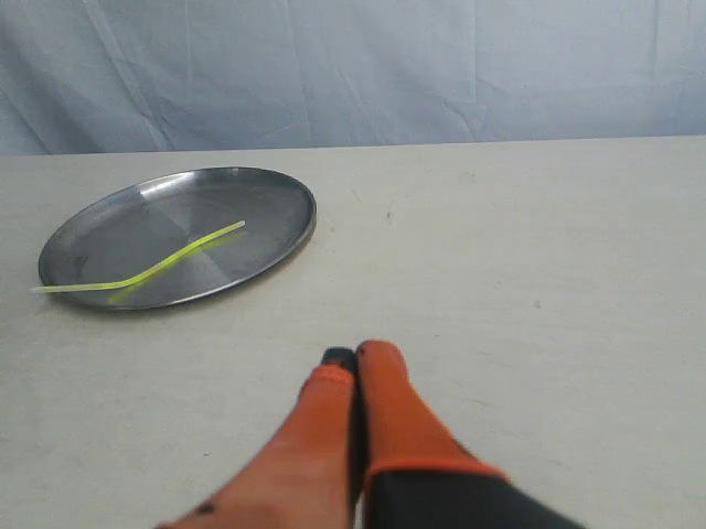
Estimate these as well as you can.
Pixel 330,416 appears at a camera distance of 86 millimeters.
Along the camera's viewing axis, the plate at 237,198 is 608 millimeters out.
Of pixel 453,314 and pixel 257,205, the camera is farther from pixel 257,205.
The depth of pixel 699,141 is 637 millimeters.
